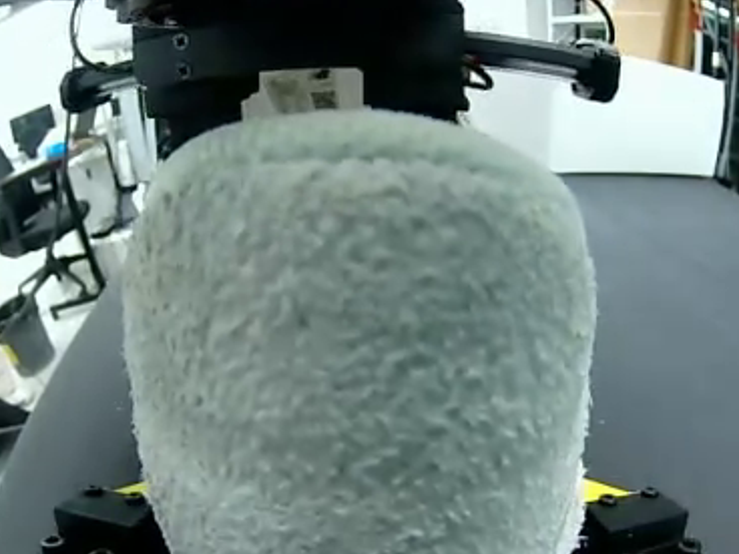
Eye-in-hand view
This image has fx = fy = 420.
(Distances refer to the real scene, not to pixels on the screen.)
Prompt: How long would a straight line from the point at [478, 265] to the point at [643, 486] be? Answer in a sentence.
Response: The vector from the point at [478, 265] to the point at [643, 486] has a length of 124 mm.

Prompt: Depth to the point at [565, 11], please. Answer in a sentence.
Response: From the viewpoint of this photo, the point at [565, 11] is 3931 mm away.

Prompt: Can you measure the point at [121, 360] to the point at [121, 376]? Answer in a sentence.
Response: The Euclidean distance from the point at [121, 360] to the point at [121, 376] measures 15 mm.

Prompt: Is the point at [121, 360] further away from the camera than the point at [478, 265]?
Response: Yes.

